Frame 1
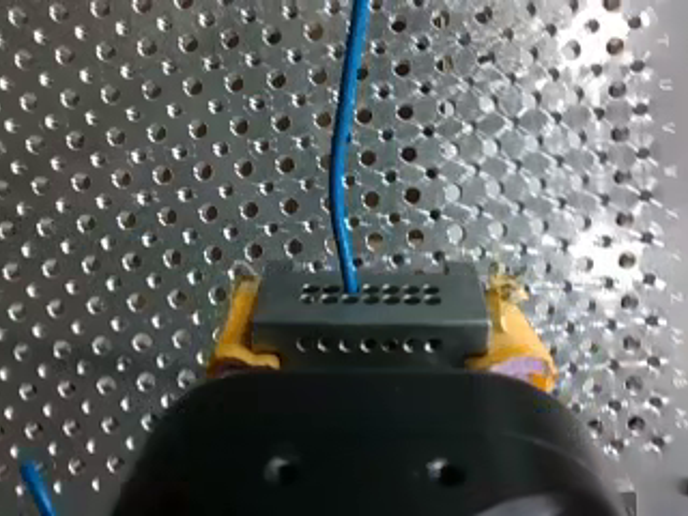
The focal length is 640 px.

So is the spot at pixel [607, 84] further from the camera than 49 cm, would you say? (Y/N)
N
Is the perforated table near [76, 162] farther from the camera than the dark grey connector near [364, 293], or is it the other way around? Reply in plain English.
The perforated table lies farther out.
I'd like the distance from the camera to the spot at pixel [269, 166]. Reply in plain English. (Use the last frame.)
It's roughly 32 cm from the lens.
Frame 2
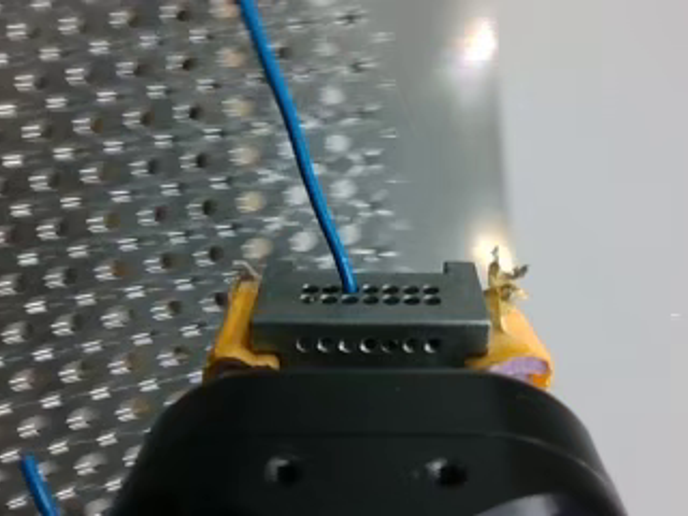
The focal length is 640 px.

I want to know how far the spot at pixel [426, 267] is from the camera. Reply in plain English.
29 cm or so.
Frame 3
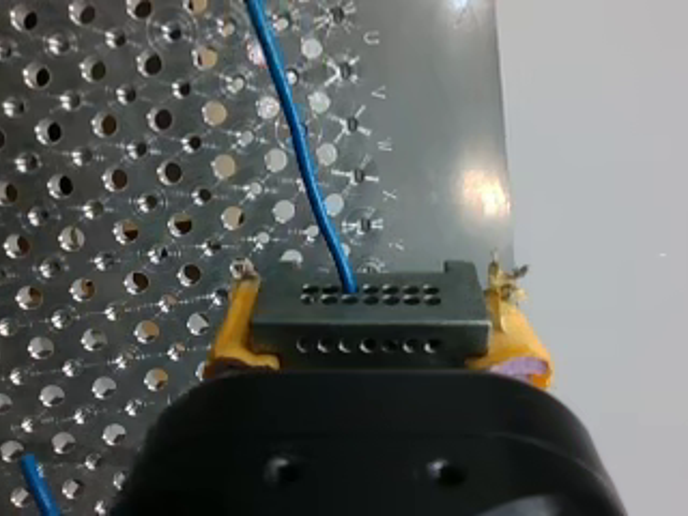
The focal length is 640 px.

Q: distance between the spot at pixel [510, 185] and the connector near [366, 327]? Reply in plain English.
17 cm or so.
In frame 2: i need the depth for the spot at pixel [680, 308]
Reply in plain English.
The camera is 30 cm from the spot at pixel [680, 308].
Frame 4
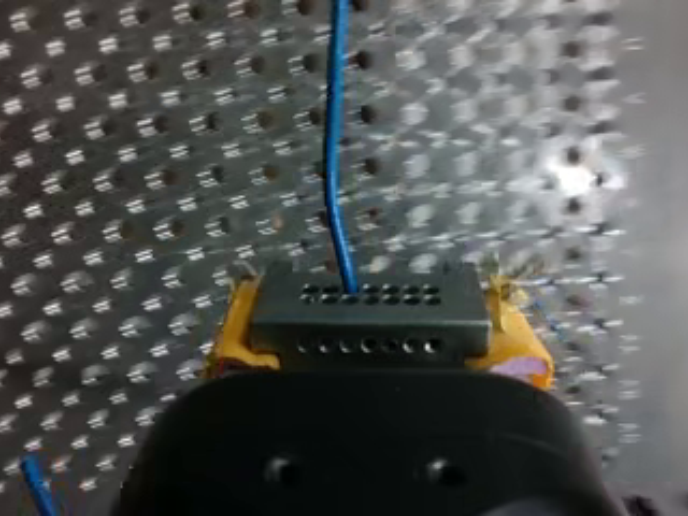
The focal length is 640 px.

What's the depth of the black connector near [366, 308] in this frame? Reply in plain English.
Close to 12 cm.
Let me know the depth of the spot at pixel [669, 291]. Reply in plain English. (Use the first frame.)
Around 31 cm.
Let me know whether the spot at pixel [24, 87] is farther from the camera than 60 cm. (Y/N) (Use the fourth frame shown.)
N
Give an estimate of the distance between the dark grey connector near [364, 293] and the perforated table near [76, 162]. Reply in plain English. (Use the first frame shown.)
Just about 25 cm.
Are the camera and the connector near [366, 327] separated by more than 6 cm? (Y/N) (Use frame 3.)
Y
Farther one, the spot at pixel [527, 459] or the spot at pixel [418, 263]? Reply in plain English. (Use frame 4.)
That's the spot at pixel [418, 263].
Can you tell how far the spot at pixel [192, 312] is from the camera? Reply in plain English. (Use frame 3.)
Close to 26 cm.
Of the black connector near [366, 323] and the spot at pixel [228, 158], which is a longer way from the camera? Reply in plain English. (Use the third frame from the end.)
The spot at pixel [228, 158] is the more distant one.
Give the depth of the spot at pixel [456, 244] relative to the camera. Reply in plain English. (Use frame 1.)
Close to 31 cm.
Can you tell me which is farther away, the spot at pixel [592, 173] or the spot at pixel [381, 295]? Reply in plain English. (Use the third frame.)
I think the spot at pixel [592, 173].
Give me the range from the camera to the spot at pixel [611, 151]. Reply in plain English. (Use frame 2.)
Around 29 cm.
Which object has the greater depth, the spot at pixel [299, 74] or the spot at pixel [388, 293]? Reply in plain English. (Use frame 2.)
The more distant is the spot at pixel [299, 74].
